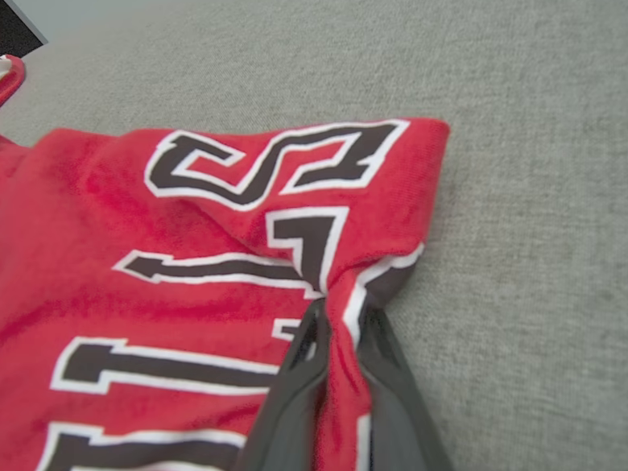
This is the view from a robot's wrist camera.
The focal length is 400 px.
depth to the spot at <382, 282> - 8.6 cm.
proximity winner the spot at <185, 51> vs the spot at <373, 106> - The spot at <373, 106>.
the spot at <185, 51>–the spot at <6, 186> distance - 14.0 cm.
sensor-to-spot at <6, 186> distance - 13.7 cm.
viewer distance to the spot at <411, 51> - 15.0 cm.
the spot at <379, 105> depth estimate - 13.8 cm.
